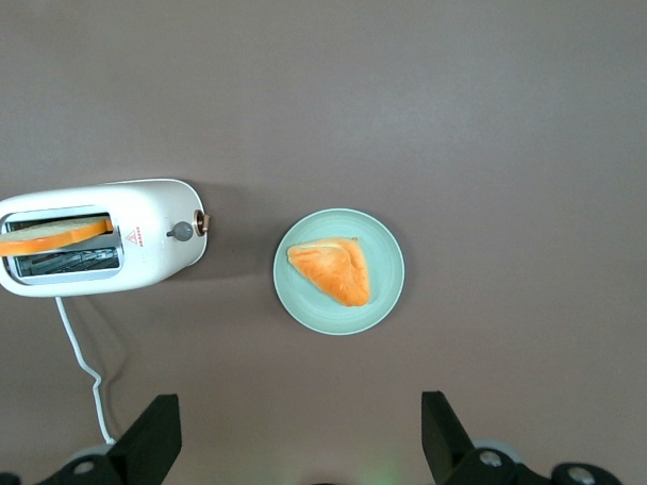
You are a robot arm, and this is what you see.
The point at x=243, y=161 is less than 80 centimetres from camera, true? Yes
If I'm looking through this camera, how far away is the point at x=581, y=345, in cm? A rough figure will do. 65
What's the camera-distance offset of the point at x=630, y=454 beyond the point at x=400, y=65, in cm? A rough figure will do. 9
